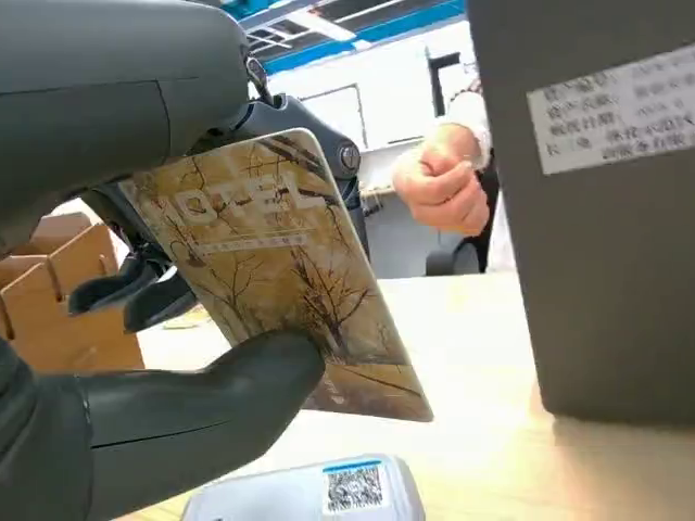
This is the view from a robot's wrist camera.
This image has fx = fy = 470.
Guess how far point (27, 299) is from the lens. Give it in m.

Looks like 0.195 m.

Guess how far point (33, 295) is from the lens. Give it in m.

Looks like 0.198 m.

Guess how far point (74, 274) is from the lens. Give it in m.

Looks like 0.218 m.

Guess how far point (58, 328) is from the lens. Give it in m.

Looks like 0.208 m.

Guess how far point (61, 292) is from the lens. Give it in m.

Looks like 0.210 m.

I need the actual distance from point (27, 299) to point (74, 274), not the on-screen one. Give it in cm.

It's about 2.6 cm.

